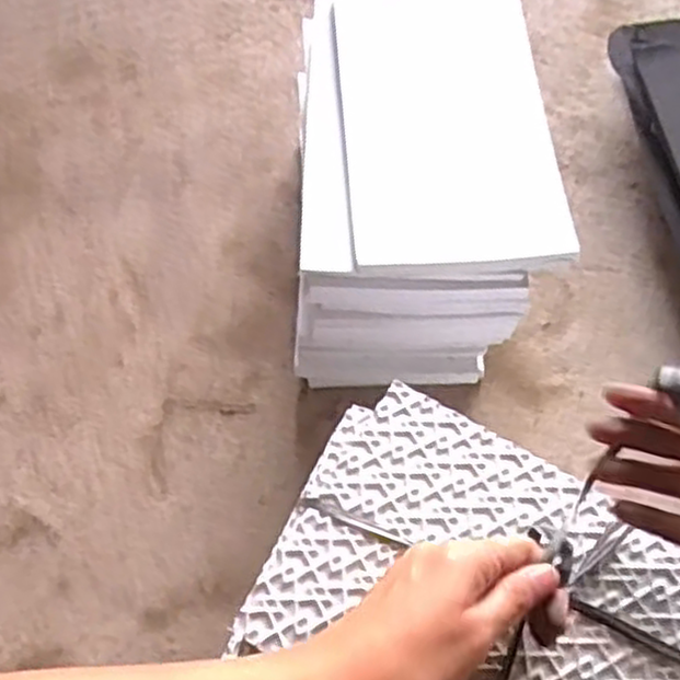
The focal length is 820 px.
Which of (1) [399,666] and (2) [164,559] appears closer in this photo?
(1) [399,666]

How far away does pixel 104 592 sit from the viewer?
0.63m

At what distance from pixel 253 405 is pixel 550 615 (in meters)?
0.39

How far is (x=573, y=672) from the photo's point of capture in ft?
1.25

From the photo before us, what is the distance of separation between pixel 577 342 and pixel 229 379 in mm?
309

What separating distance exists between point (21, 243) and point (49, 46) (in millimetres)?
267

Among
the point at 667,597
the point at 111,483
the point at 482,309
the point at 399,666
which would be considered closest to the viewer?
the point at 399,666

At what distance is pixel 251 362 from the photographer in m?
0.72

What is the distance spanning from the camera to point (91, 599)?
62.6 cm

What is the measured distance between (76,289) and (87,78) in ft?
0.91

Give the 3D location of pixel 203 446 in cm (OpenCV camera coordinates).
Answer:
(-11.4, 8.8, 68.3)

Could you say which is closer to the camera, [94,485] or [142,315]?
[94,485]

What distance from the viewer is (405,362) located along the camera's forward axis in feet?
2.22

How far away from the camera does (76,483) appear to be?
2.183 feet

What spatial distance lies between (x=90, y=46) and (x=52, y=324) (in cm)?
35.9

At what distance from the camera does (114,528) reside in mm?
647

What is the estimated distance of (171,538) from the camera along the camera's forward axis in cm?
64.3

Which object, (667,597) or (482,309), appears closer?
(667,597)

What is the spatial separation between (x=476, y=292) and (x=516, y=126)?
0.14m

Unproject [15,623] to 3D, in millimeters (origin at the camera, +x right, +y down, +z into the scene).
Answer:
(-246, 215, 620)

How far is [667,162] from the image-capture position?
0.75m

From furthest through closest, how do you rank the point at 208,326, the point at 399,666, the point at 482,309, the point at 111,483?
the point at 208,326 > the point at 111,483 > the point at 482,309 > the point at 399,666

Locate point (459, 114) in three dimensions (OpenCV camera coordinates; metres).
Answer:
(0.092, -0.173, 0.633)
